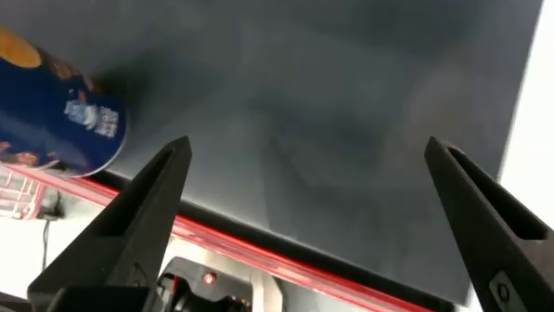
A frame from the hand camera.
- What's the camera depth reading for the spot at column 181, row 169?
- 11.5 centimetres
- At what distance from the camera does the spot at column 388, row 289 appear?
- 16.3 centimetres
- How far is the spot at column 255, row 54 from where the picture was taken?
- 19.7 centimetres
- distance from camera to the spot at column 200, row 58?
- 20.2 centimetres
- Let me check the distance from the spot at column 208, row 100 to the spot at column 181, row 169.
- 9.0 centimetres
